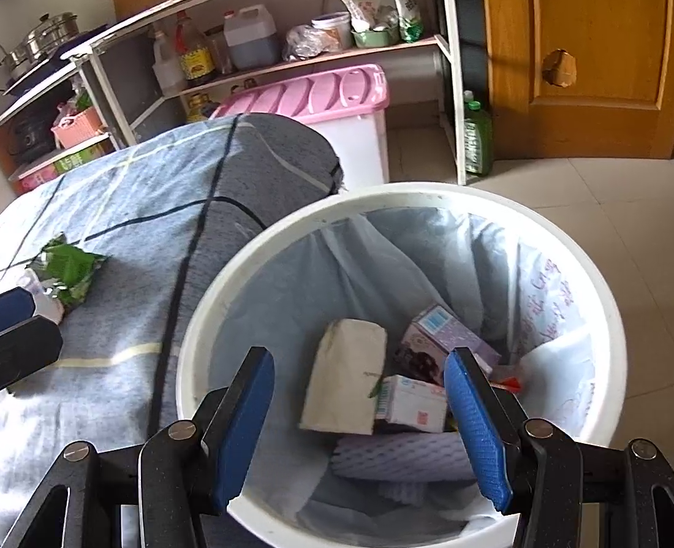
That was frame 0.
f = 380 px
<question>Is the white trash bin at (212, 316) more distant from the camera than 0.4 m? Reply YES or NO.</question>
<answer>NO</answer>
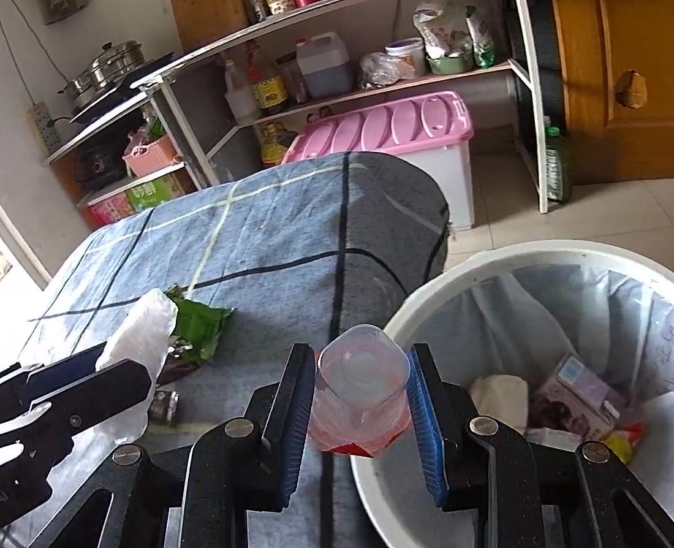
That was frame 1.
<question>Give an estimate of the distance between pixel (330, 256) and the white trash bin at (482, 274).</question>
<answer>0.129 m</answer>
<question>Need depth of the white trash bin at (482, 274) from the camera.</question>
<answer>0.258 m</answer>
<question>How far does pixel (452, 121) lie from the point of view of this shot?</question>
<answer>0.911 m</answer>
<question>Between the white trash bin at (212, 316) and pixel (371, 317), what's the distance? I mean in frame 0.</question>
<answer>0.136 m</answer>
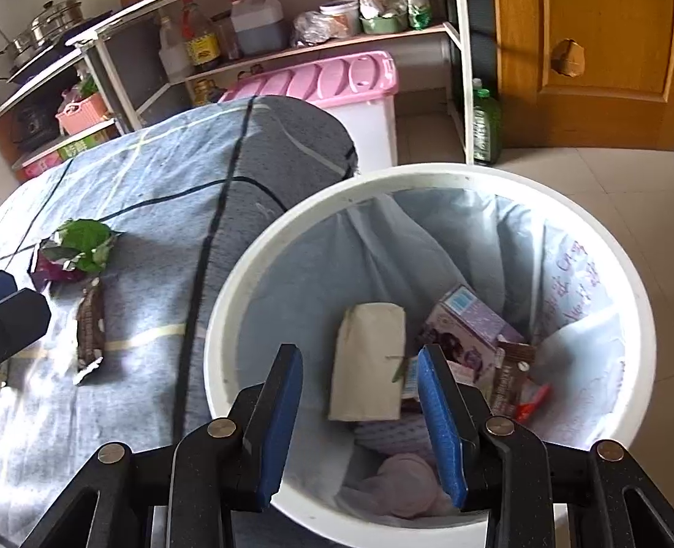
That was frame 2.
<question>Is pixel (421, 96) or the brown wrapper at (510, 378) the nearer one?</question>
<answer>The brown wrapper at (510, 378)</answer>
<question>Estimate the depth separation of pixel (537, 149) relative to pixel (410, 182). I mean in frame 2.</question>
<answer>0.815 m</answer>
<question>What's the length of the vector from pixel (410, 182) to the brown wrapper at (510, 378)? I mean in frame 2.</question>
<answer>0.153 m</answer>
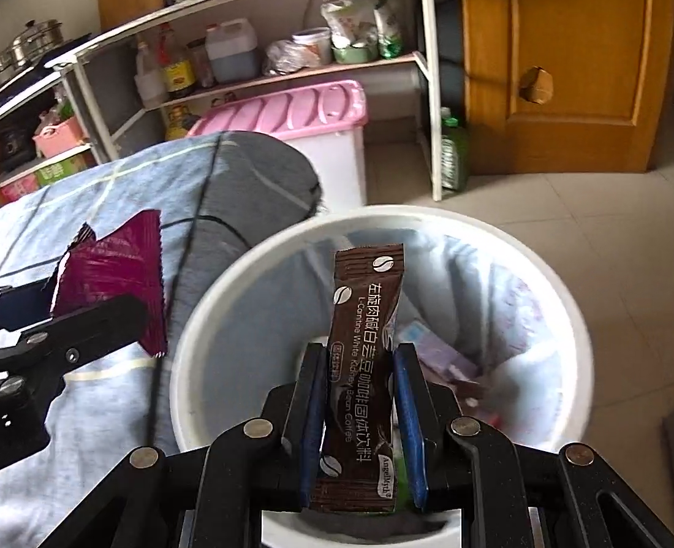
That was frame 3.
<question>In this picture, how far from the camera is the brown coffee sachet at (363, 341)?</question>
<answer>0.122 m</answer>
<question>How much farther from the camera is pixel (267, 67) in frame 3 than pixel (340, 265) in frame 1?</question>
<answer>0.802 m</answer>
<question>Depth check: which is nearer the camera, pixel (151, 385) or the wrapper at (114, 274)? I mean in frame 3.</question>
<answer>The wrapper at (114, 274)</answer>
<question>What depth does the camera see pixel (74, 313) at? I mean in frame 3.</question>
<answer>0.105 m</answer>
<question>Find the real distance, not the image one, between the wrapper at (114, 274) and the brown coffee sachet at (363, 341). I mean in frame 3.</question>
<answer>0.100 m</answer>
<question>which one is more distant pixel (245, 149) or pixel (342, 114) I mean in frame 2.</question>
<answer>Pixel (342, 114)</answer>
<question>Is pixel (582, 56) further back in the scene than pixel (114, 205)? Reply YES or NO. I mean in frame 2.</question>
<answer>YES</answer>
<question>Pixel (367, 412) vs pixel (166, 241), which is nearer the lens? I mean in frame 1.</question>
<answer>Pixel (367, 412)</answer>
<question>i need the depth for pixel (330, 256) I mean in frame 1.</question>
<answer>0.323 m</answer>
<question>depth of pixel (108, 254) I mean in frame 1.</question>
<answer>0.519 m</answer>
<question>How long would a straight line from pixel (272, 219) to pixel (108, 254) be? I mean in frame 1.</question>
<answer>0.316 m</answer>
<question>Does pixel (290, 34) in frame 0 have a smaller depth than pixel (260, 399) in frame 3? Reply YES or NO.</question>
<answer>NO</answer>
